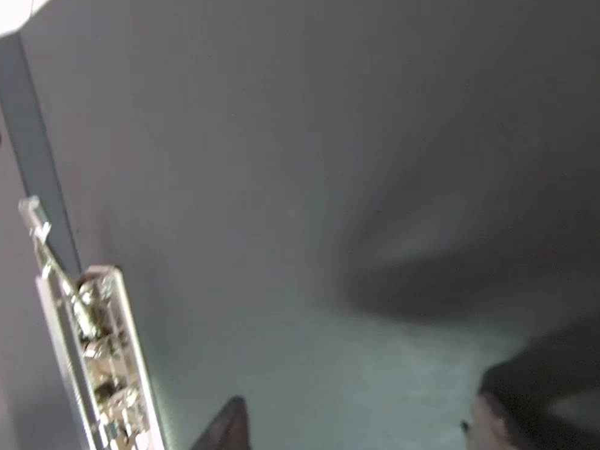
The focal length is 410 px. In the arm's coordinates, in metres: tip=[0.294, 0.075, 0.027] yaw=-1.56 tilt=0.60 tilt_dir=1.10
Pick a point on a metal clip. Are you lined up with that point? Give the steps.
Metal clip: at (85, 302)
Going straight down, the gripper lands at: (390, 375)
Error right in the image ≈ -0.143 m
Error up in the image ≈ -0.013 m, after correcting for the viewing angle (in raw pixels, the point is above the landing spot)
Image right, in the arm's axes = (cos(yaw), sin(yaw)) = (cos(-1.56), sin(-1.56)) = (0.011, -1.000)
Image up, in the arm's axes = (-sin(yaw), cos(yaw)) = (1.000, 0.011)
Move = error right × image right + error up × image up = -0.143 × (0.011, -1.000) + (-0.013) × (1.000, 0.011) = (-0.015, 0.143) m
Target = tip + move = (0.294, 0.075) + (-0.015, 0.143) = (0.279, 0.218) m
Length of the move = √((-0.015)² + 0.143²) = 0.144 m
Lined up (within 0.02 m)? 0.144 ≥ 0.02, so no
